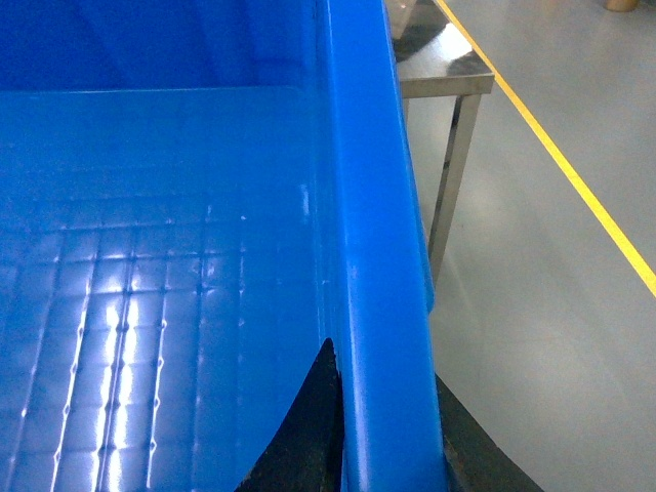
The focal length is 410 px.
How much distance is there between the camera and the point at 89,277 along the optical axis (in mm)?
240

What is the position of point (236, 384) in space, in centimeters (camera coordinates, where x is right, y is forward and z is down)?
(-5.2, 21.7, 7.0)

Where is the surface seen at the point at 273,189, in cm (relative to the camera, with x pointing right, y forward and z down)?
(-4.0, 26.5, -4.2)

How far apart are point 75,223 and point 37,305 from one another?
5.3 centimetres

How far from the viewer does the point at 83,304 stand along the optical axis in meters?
0.234

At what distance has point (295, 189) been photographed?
26.8 cm

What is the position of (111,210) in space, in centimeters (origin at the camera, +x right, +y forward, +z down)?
(-14.0, 25.6, -2.7)

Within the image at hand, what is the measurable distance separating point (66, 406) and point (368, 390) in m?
0.211

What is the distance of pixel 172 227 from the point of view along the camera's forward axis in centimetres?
25.3

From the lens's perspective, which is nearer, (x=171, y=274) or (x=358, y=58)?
(x=358, y=58)

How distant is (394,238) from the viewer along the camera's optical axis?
77 mm

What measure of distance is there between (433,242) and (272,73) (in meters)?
0.829

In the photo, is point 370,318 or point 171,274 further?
point 171,274

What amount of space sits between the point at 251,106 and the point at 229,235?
0.103 m

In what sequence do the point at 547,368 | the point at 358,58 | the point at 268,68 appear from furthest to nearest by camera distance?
the point at 547,368 → the point at 268,68 → the point at 358,58

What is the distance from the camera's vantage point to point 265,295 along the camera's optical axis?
0.237 metres

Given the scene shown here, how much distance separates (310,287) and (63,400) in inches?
5.60

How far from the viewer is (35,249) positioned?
0.804 ft

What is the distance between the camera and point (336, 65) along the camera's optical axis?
0.311ft

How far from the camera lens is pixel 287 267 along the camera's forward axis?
0.804 ft

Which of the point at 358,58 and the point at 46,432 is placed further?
the point at 46,432

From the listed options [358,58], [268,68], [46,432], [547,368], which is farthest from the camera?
[547,368]

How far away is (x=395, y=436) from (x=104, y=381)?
0.205m
